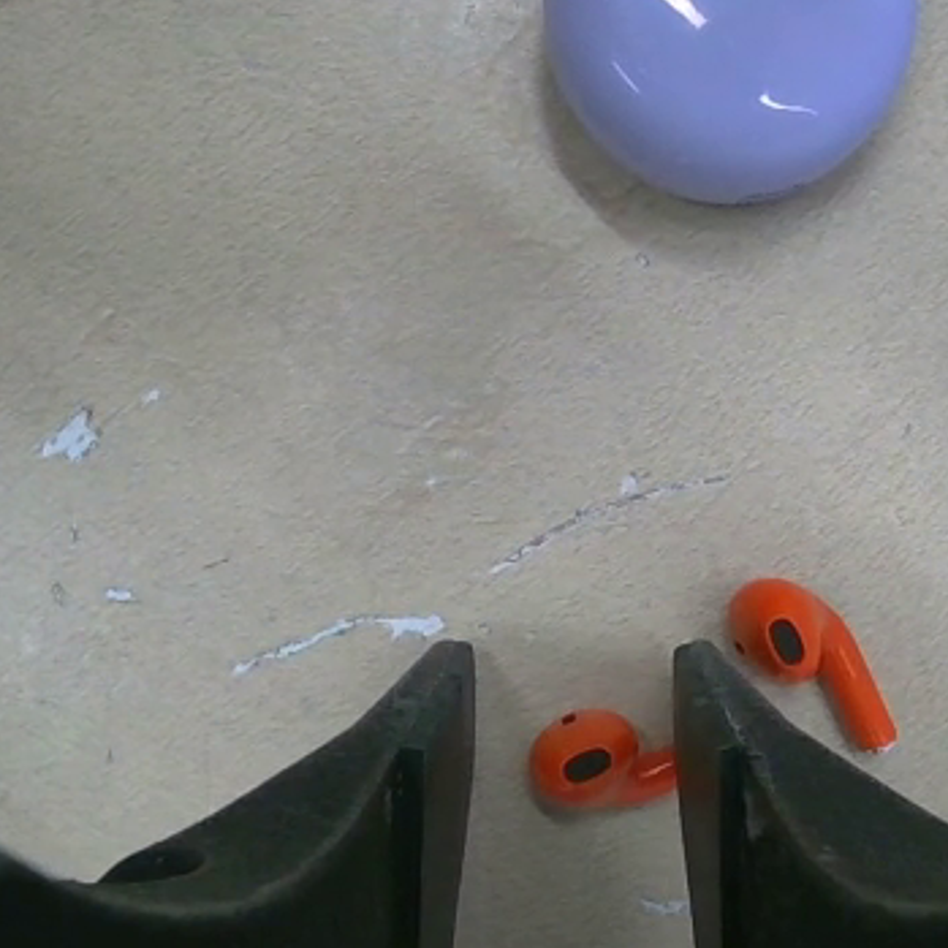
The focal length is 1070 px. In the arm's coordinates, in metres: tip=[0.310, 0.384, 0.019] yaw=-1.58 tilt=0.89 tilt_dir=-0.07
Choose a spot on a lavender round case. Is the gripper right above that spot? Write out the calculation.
Lavender round case: pixel (729, 20)
Spot straight below the gripper: (569, 658)
Gap right in the picture ≈ 0.019 m
Gap up in the picture ≈ 0.081 m
Picture right, in the arm's axes = (cos(yaw), sin(yaw)) = (cos(-1.58), sin(-1.58)) = (-0.009, -1.000)
Picture up, in the arm's axes = (-sin(yaw), cos(yaw)) = (1.000, -0.009)
Move = gap right × picture right + gap up × picture up = 0.019 × (-0.009, -1.000) + 0.081 × (1.000, -0.009) = (0.081, -0.020) m
Target = tip + move = (0.310, 0.384) + (0.081, -0.020) = (0.391, 0.364) m
Length of the move = √(0.081² + (-0.020)²) = 0.083 m
Lined up (within 0.02 m)? 0.083 ≥ 0.02, so no
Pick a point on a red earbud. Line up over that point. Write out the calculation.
Red earbud: pixel (789, 631)
Spot straight below the gripper: (569, 658)
Gap right in the picture ≈ 0.029 m
Gap up in the picture ≈ 0.004 m
Picture right, in the arm's axes = (cos(yaw), sin(yaw)) = (cos(-1.58), sin(-1.58)) = (-0.009, -1.000)
Picture up, in the arm's axes = (-sin(yaw), cos(yaw)) = (1.000, -0.009)
Move = gap right × picture right + gap up × picture up = 0.029 × (-0.009, -1.000) + 0.004 × (1.000, -0.009) = (0.004, -0.029) m
Target = tip + move = (0.310, 0.384) + (0.004, -0.029) = (0.314, 0.355) m
Length of the move = √(0.004² + (-0.029)²) = 0.029 m
Lined up before moving (within 0.02 m)? 0.029 ≥ 0.02, so no
